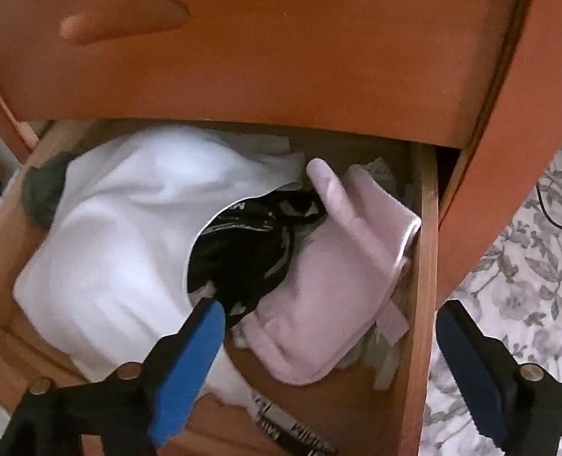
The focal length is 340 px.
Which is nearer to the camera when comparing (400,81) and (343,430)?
(400,81)

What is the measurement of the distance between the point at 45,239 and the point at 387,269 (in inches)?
11.50

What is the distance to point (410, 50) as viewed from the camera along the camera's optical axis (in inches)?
4.89

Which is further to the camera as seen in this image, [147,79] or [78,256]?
[78,256]

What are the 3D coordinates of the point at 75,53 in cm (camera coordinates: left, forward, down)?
(13.8, 17.0, -10.8)

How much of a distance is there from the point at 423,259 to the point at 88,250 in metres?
0.210

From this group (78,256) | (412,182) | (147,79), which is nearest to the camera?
(147,79)

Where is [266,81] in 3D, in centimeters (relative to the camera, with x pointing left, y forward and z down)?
(0.9, 16.2, -7.5)

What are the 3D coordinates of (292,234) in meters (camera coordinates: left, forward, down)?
(-0.008, 0.242, 0.005)

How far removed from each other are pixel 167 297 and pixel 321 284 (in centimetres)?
9.7

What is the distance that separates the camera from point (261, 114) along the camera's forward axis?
0.604ft

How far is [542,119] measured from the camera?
0.120 meters

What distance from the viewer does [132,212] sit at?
211 mm

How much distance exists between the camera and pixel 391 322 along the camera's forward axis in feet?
0.610

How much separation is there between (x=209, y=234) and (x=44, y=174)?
196 mm

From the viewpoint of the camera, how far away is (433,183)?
20.1 centimetres

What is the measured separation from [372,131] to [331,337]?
125 millimetres

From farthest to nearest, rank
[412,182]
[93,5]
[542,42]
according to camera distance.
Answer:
[412,182] > [93,5] > [542,42]

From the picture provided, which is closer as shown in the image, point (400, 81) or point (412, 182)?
point (400, 81)

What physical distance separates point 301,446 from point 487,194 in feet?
0.609

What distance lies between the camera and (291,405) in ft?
0.656

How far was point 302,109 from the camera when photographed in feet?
0.569

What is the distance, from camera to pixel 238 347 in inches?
8.74
